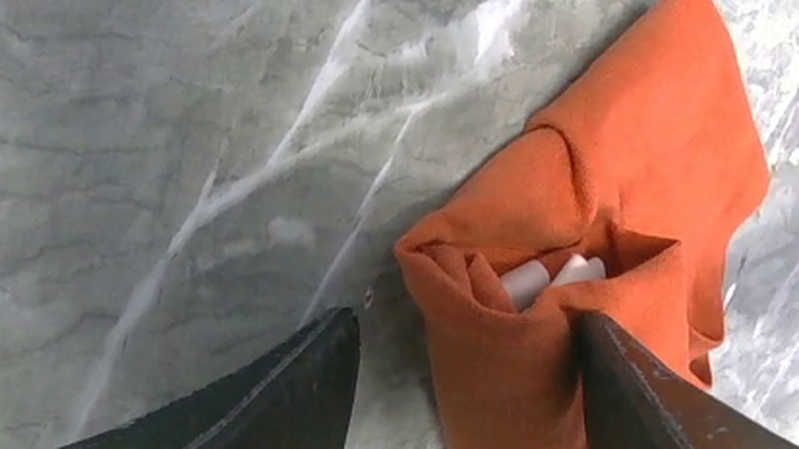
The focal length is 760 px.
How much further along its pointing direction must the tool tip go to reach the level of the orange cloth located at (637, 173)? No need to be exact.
37 mm
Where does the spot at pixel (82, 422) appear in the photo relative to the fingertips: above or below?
Below
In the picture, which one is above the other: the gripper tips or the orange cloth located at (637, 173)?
The orange cloth located at (637, 173)
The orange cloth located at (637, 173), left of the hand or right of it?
Right
